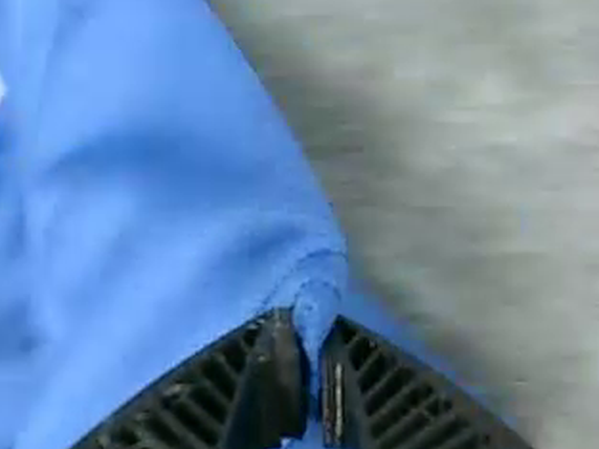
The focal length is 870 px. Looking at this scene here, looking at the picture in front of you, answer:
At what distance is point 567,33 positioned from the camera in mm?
227

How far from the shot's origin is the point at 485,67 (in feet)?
0.740

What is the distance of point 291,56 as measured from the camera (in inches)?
8.83

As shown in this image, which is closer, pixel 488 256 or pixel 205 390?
pixel 205 390

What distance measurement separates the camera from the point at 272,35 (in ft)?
0.738

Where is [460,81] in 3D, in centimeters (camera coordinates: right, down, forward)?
(4.2, -3.8, 22.5)

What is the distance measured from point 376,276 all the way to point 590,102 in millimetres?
73

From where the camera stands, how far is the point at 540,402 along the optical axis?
229mm

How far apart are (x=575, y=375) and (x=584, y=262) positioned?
30mm

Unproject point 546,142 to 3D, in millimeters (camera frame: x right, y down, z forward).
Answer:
(65, -22, 227)

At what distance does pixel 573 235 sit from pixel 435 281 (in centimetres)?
3.9

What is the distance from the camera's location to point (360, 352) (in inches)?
4.90

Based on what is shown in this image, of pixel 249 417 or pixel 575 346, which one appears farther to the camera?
pixel 575 346

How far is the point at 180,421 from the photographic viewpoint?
105 millimetres

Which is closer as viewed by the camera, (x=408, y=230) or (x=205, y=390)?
(x=205, y=390)

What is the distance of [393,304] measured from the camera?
230 mm

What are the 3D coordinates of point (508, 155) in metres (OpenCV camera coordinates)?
(0.055, -0.018, 0.227)

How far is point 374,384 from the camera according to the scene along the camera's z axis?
0.117 meters

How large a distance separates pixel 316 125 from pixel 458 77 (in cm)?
3.9

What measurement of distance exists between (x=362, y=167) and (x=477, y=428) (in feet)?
0.426
